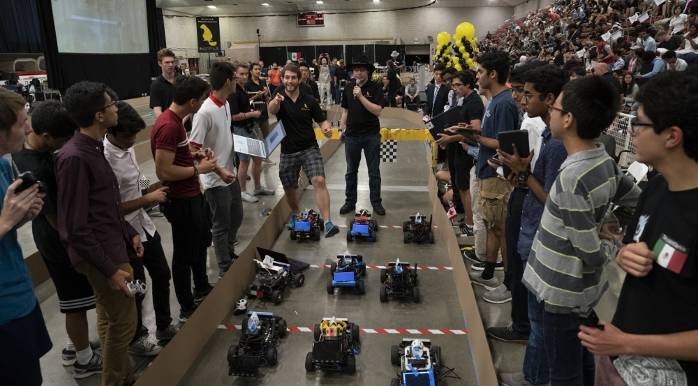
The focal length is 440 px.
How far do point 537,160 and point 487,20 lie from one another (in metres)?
28.9

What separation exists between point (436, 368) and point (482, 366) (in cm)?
28

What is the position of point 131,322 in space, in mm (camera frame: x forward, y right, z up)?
(2334, -1159, -688)

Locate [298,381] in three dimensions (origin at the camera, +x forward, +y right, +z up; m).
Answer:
(2.85, -0.33, -1.22)

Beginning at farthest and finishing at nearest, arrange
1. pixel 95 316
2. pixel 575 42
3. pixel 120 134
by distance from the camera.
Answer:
pixel 575 42
pixel 95 316
pixel 120 134

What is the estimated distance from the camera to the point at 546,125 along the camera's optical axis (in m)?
2.48

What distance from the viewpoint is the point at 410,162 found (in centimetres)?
839

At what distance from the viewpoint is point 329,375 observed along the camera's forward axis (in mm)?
2896

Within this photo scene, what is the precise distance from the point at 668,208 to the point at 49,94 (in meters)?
13.3

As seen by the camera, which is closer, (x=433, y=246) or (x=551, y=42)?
(x=433, y=246)

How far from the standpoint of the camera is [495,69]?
11.0 feet

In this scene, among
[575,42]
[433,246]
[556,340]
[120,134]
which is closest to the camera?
[556,340]

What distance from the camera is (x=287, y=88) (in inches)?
187

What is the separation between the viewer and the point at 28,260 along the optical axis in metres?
3.80

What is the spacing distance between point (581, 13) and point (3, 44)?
1938cm

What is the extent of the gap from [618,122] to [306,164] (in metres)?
3.65

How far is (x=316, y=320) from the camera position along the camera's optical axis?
11.5 ft

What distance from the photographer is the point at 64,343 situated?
124 inches

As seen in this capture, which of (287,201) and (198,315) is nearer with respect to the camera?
(198,315)

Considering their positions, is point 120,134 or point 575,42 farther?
point 575,42

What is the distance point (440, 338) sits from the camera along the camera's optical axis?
127 inches

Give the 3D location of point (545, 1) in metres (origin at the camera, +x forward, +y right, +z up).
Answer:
(23.08, 10.35, 10.08)

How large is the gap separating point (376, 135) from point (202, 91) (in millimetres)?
2764
